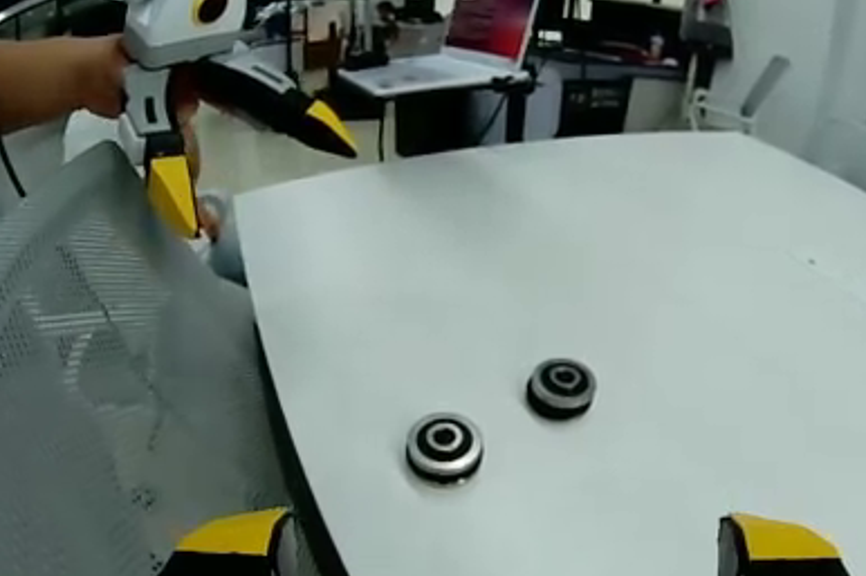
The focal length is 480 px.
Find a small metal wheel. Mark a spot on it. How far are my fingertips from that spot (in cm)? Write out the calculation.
Where the fingertips would meet: pixel (521, 498), depth ≈ 12.5 cm
Small metal wheel: pixel (445, 442), depth ≈ 24.8 cm
Ahead = object depth - fingertip depth = 24.8 - 12.5 = 12.3 cm
Right of the fingertips ≈ -3.8 cm
Down from the fingertips ≈ 2.6 cm
Total distance = sqrt(ahead^2 + right^2 + down^2) = sqrt(12.3^2 + (-3.8)^2 + 2.6^2) = 13.1 cm
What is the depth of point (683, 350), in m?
0.36
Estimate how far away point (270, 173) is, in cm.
249.2
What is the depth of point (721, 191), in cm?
69.2
